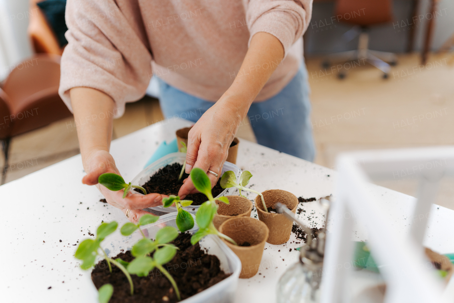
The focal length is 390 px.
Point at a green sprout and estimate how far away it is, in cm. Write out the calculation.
Location: (206, 208)
Edges: (200, 169), (210, 233)
Apparent span = √((210 − 200)² + (233 − 169)²) = 65 px
Actual span ≈ 7.6 cm
Depth = focal length × actual span / apparent span = 390 × 7.6 / 65 = 45.6 cm
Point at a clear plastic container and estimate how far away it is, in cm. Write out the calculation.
Location: (181, 160)
Edges: (131, 181), (238, 179)
Apparent span = √((238 − 131)² + (181 − 179)²) = 107 px
Actual span ≈ 18.0 cm
Depth = focal length × actual span / apparent span = 390 × 18.0 / 107 = 65.6 cm
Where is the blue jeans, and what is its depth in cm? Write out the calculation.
Location: (262, 116)
Edges: (160, 98), (310, 123)
Apparent span = √((310 − 160)² + (123 − 98)²) = 152 px
Actual span ≈ 35.2 cm
Depth = focal length × actual span / apparent span = 390 × 35.2 / 152 = 90.3 cm
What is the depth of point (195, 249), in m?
0.488
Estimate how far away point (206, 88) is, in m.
0.847
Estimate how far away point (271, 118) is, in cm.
89.3
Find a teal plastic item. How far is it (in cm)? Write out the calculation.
Location: (163, 151)
Edges: (143, 166), (176, 142)
Apparent span = √((176 − 143)² + (166 − 142)²) = 41 px
Actual span ≈ 7.7 cm
Depth = focal length × actual span / apparent span = 390 × 7.7 / 41 = 73.2 cm
